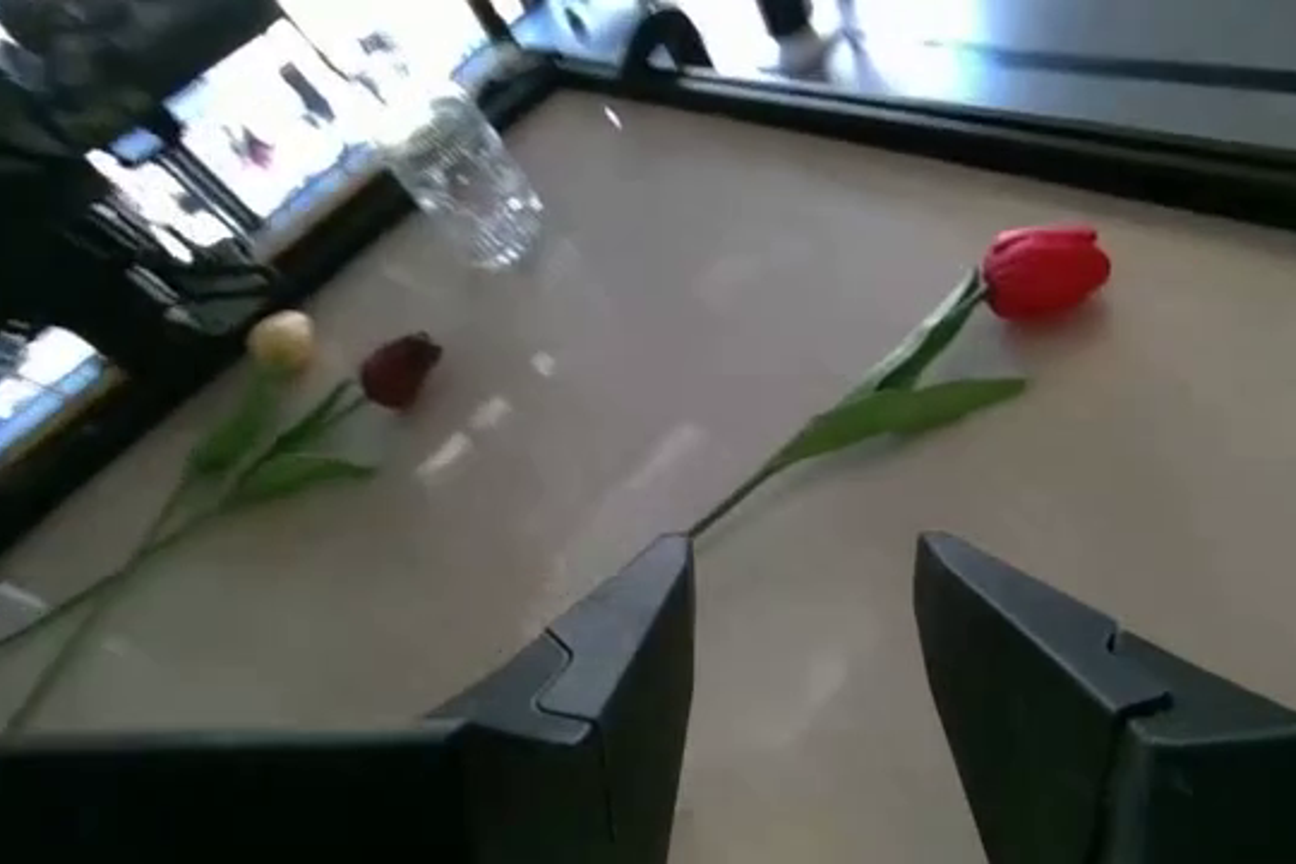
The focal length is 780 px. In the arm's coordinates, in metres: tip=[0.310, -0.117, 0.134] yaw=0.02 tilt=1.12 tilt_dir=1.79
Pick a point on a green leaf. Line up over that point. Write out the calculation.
Green leaf: at (894, 411)
Spot straight below the gripper: (987, 825)
Error right in the image ≈ -0.004 m
Error up in the image ≈ 0.139 m
Image right, in the arm's axes = (cos(yaw), sin(yaw)) = (cos(0.02), sin(0.02)) = (1.000, 0.020)
Image up, in the arm's axes = (-sin(yaw), cos(yaw)) = (-0.020, 1.000)
Move = error right · image right + error up · image up = -0.004 · (1.000, 0.020) + 0.139 · (-0.020, 1.000) = (-0.007, 0.139) m
Target = tip + move = (0.310, -0.117) + (-0.007, 0.139) = (0.303, 0.022) m
Distance to move = √((-0.007)² + 0.139²) = 0.139 m
Already lined up (within 0.02 m)? 0.139 ≥ 0.02, so no
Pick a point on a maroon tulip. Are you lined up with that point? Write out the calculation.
Maroon tulip: at (392, 370)
Spot straight below the gripper: (987, 825)
Error right in the image ≈ -0.265 m
Error up in the image ≈ 0.247 m
Image right, in the arm's axes = (cos(yaw), sin(yaw)) = (cos(0.02), sin(0.02)) = (1.000, 0.020)
Image up, in the arm's axes = (-sin(yaw), cos(yaw)) = (-0.020, 1.000)
Move = error right · image right + error up · image up = -0.265 · (1.000, 0.020) + 0.247 · (-0.020, 1.000) = (-0.270, 0.242) m
Target = tip + move = (0.310, -0.117) + (-0.270, 0.242) = (0.040, 0.125) m
Distance to move = √((-0.270)² + 0.242²) = 0.363 m
Lined up (within 0.02 m)? 0.363 ≥ 0.02, so no
